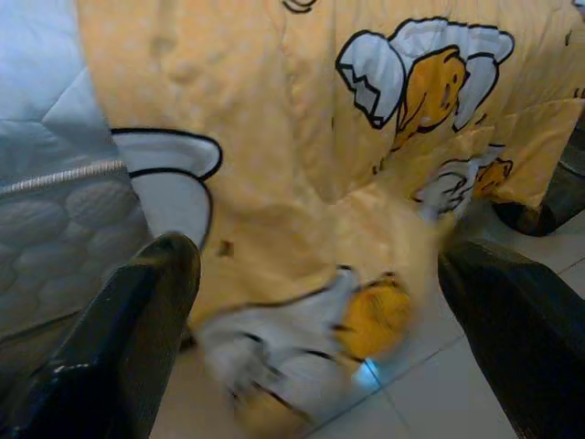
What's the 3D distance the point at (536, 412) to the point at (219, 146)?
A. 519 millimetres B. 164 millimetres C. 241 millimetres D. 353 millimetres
D
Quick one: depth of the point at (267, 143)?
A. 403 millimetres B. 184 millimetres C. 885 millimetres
A
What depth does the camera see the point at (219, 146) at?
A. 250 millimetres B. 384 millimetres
B
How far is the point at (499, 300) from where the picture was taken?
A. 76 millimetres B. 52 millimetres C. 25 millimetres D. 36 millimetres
A
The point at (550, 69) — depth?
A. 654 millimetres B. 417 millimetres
A
